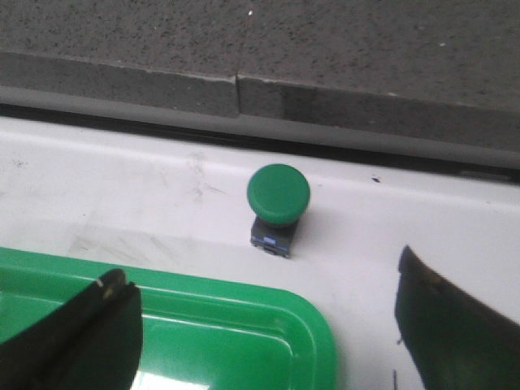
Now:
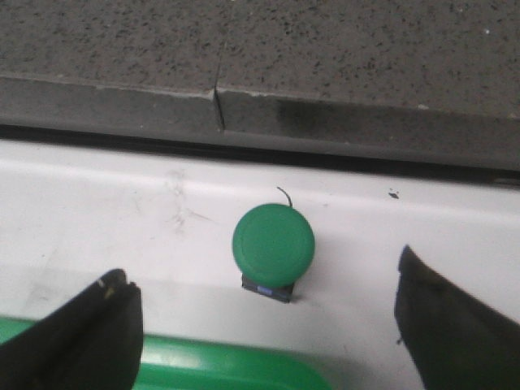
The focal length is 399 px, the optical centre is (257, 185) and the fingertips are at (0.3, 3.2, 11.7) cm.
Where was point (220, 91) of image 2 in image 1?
[240, 77]
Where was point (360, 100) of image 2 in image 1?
[346, 87]
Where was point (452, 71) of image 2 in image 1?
[415, 71]
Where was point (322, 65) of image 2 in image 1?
[317, 62]
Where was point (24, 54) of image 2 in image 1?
[90, 45]
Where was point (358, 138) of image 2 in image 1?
[345, 122]
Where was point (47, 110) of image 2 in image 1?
[102, 91]
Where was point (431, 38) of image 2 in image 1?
[400, 47]
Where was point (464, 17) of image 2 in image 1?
[425, 33]
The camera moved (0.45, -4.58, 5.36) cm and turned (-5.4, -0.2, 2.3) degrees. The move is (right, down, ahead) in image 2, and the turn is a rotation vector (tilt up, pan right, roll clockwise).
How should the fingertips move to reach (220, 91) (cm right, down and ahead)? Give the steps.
In image 1: (240, 77)
Lens distortion: small
With the camera's turn undone = (240, 77) rotated by (5.4, 0.2, -2.3) degrees = (236, 36)
Shift in y = 36 − 91 = -55 px
Pixels from centre = 36 − 185 = -149 px
Depth = (focal length × move down − pixels from centre × move ahead) ÷ shift = (399 × (-4.58) − (-149) × 5.36) ÷ (-55) = (-1827.42 − (-798.64)) ÷ (-55) = -1028.78 ÷ (-55) = 18.7 cm
Right of the camera = (x − centre x) × depth ÷ focal length = (220 − 257) × 18.7 ÷ 399 = -1.7 cm
Down from the camera = (y − centre y) × depth ÷ focal length = (91 − 185) × 18.7 ÷ 399 = -4.4 cm
From the fingertips = (right, down, depth) − fingertips = (-1.7, -4.4, 18.7) − (0.3, 3.2, 11.7) = (-2.0, -7.6, 7.0) cm
If I closed now, would that point be between the fingertips? no
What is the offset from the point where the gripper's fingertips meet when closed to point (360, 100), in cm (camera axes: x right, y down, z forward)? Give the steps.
In image 1: (346, 87)
Lens distortion: small
With the camera's turn undone = (346, 87) rotated by (5.4, 0.2, -2.3) degrees = (345, 42)
Shift in y = 42 − 100 = -58 px
Pixels from centre = 42 − 185 = -143 px
Depth = (focal length × move down − pixels from centre × move ahead) ÷ shift = (399 × (-4.58) − (-143) × 5.36) ÷ (-58) = (-1827.42 − (-766.48)) ÷ (-58) = -1060.94 ÷ (-58) = 18.3 cm
Right of the camera = (x − centre x) × depth ÷ focal length = (360 − 257) × 18.3 ÷ 399 = 4.7 cm
Down from the camera = (y − centre y) × depth ÷ focal length = (100 − 185) × 18.3 ÷ 399 = -3.9 cm
From the fingertips = (right, down, depth) − fingertips = (4.7, -3.9, 18.3) − (0.3, 3.2, 11.7) = (4.4, -7.1, 6.6) cm
If I closed now, would that point be between the fingertips? no
